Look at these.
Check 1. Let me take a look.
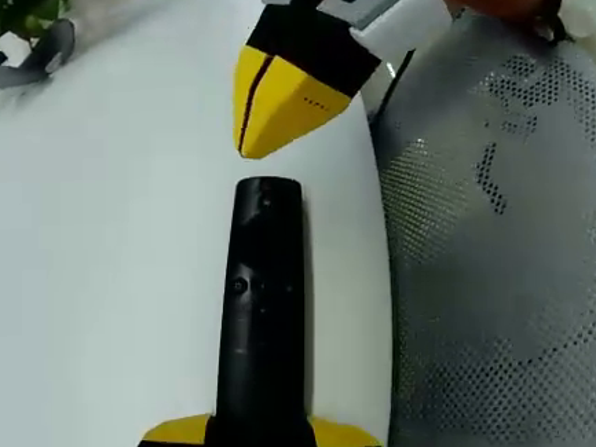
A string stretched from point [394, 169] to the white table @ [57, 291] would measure 24 cm.
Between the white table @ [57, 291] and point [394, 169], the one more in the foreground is the white table @ [57, 291].
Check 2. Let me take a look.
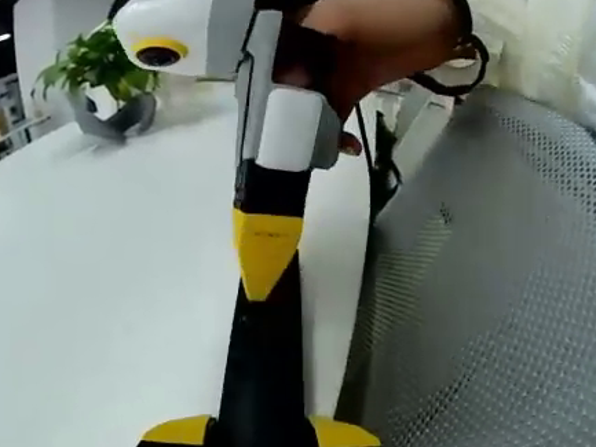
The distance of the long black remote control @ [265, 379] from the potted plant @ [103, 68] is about 65 cm.
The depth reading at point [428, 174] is 21 cm.
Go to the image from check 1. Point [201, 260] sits 15 cm from the camera.
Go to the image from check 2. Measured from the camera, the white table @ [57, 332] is 14 cm away.
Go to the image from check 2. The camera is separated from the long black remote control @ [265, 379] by 11 cm.
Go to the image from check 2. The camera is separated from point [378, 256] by 23 cm.
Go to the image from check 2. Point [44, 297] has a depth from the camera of 16 cm.
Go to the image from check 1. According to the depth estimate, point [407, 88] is 19 cm from the camera.
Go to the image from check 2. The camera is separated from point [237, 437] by 9 cm.
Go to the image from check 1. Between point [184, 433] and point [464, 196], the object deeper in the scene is point [464, 196].
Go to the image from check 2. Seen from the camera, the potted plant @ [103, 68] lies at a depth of 45 cm.
